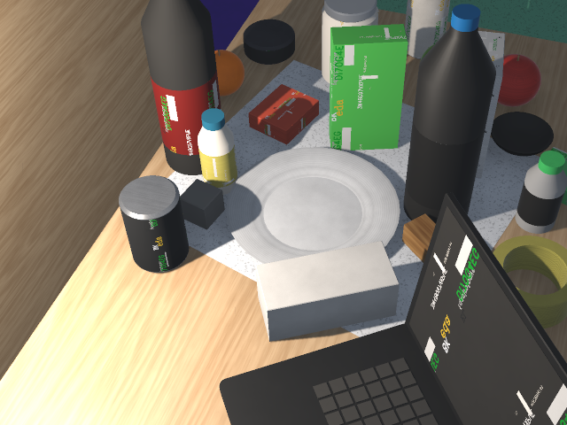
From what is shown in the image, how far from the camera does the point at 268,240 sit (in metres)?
1.08

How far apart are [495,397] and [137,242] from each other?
46.4 cm

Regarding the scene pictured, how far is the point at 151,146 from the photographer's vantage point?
1732 mm

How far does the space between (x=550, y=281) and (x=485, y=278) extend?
0.948ft

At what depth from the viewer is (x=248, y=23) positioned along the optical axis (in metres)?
1.42

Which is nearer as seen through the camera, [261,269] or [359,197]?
[261,269]

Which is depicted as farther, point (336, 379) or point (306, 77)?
point (306, 77)

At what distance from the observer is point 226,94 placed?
1.27 m

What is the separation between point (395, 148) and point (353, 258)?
0.28 m

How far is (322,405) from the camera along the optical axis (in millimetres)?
908

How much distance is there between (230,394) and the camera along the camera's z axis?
3.024 ft

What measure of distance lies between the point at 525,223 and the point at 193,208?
0.44 m

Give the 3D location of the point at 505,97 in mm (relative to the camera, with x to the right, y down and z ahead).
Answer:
(329, -170, 1218)

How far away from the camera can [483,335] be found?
0.80 meters

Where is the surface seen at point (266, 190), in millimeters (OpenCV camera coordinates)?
(-24, -30, 1140)

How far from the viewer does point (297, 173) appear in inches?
45.71
